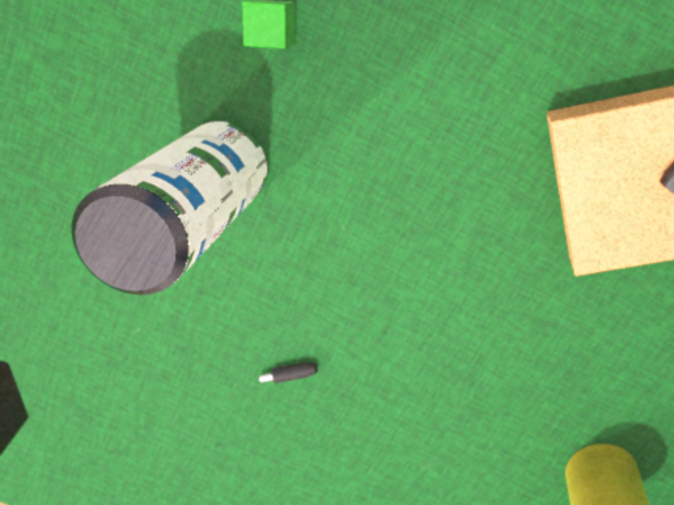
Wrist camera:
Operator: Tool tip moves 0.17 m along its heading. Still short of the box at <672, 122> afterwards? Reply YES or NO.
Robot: YES
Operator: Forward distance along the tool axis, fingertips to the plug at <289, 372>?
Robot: About 0.293 m along the axis.
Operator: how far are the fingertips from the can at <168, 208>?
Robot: I'd put it at 0.227 m.
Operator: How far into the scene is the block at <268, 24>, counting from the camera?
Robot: Roughly 0.372 m.
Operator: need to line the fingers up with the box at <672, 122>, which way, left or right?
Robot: It's right for the box at <672, 122>.
